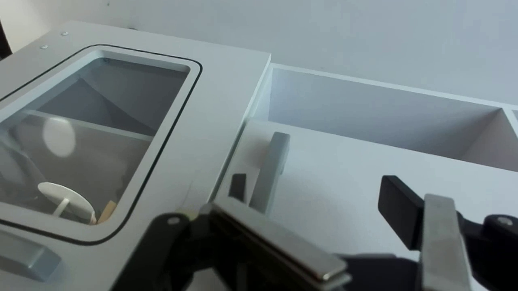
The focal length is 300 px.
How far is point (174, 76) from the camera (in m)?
0.305
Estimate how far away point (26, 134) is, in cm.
24.3
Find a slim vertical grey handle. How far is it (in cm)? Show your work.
Position in the image: (272, 168)
Opposite edges: (260, 169), (279, 175)
Span in pixels = √((279 − 260)² + (175 − 169)²) = 20 px
Physical span ≈ 1.3 cm
Depth = focal length × physical span ÷ span in pixels = 300 × 1.3 ÷ 20 = 19.5 cm
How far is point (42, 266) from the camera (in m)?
0.151
